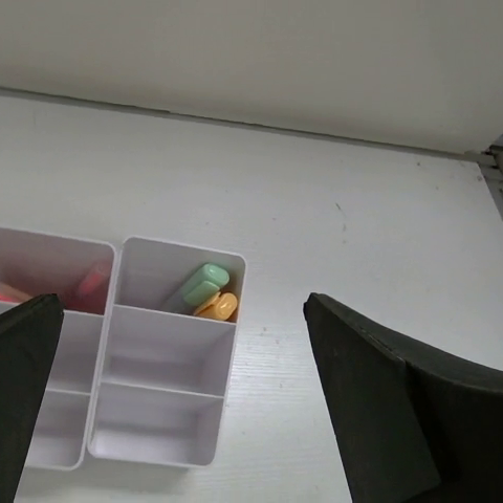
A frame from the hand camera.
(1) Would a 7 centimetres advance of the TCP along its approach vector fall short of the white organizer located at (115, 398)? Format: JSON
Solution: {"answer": false}
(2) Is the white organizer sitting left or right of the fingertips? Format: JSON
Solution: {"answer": "left"}
